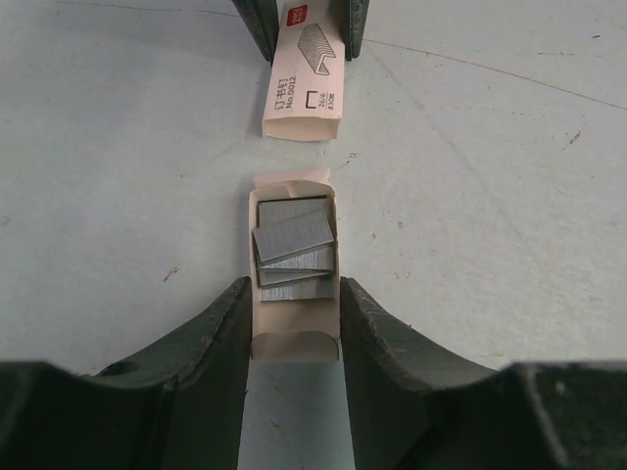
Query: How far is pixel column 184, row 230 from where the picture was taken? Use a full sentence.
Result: Pixel column 184, row 230 is at a depth of 164 millimetres.
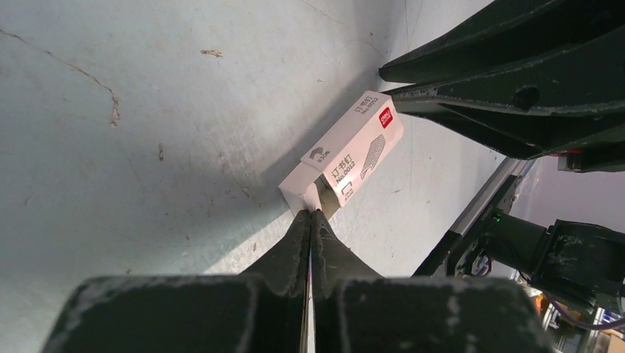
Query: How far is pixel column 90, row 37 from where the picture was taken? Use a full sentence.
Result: Pixel column 90, row 37 is at a depth of 84 millimetres.
